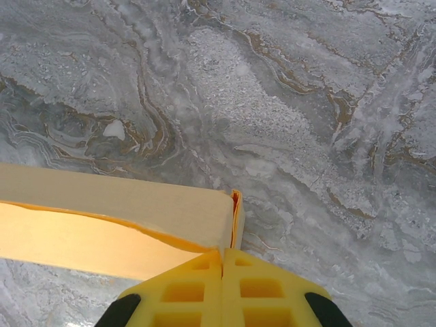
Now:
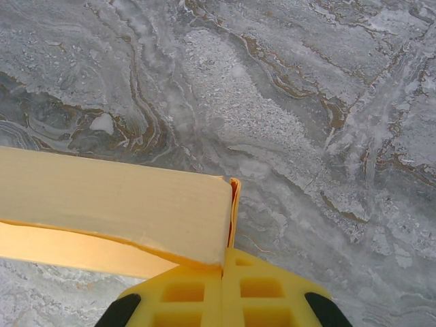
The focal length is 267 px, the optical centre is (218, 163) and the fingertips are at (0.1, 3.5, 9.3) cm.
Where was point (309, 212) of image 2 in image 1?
[315, 210]
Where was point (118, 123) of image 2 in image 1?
[129, 129]
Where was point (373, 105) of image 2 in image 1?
[383, 97]
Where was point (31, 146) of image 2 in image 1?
[52, 155]
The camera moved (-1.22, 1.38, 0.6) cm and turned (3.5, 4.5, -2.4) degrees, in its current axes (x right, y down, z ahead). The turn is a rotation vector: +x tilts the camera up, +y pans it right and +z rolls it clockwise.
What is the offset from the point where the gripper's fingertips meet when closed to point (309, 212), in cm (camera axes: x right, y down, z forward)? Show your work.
Match in image 1: (315, 210)
Lens distortion: small
Without the rotation = (315, 210) rotated by (-3.5, -4.5, 2.4) degrees = (291, 229)
Disparity in x = 291 - 309 = -18 px
Pixels from centre = 291 - 218 = 73 px
Depth = (focal length * move right - pixels from centre * move ahead) / disparity = (267 * (-1.22) - 73 * 0.6) / (-18) = (-325.74 - 43.8) / (-18) = -369.54 / (-18) = 20.5 cm
Right of the camera = (x - centre x) * depth / focal length = (309 - 218) * 20.5 / 267 = 7.0 cm
Down from the camera = (y - centre y) * depth / focal length = (212 - 163) * 20.5 / 267 = 3.8 cm
From the fingertips = (right, down, depth) - fingertips = (7.0, 3.8, 20.5) - (0.1, 3.5, 9.3) = (6.9, 0.3, 11.2) cm
Between the fingers? no
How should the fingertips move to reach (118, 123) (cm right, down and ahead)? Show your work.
Match in image 1: (129, 129)
Lens distortion: small
Without the rotation = (129, 129) rotated by (-3.5, -4.5, 2.4) degrees = (107, 140)
Disparity in y = 140 - 123 = 17 px
Pixels from centre = 140 - 163 = -23 px
Depth = (focal length * move down - pixels from centre * move ahead) / disparity = (267 * 1.38 - (-23) * 0.6) / 17 = (368.46 - (-13.8)) / 17 = 382.26 / 17 = 22.5 cm
Right of the camera = (x - centre x) * depth / focal length = (118 - 218) * 22.5 / 267 = -8.4 cm
Down from the camera = (y - centre y) * depth / focal length = (123 - 163) * 22.5 / 267 = -3.4 cm
From the fingertips = (right, down, depth) - fingertips = (-8.4, -3.4, 22.5) - (0.1, 3.5, 9.3) = (-8.5, -6.9, 13.2) cm
Between the fingers? no
